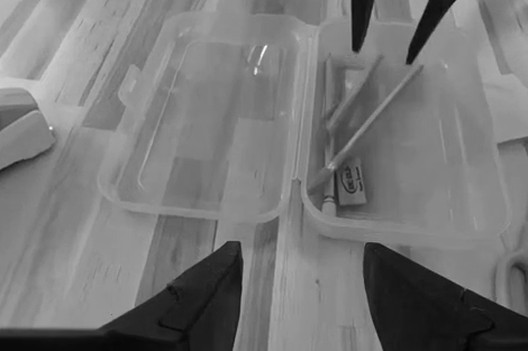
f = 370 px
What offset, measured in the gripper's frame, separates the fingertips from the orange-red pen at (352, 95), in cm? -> 5.5 right; 3.0 up; 23.4 forward
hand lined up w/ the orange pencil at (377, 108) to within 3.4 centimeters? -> No
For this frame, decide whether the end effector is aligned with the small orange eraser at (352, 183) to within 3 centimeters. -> No
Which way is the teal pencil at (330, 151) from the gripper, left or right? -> right
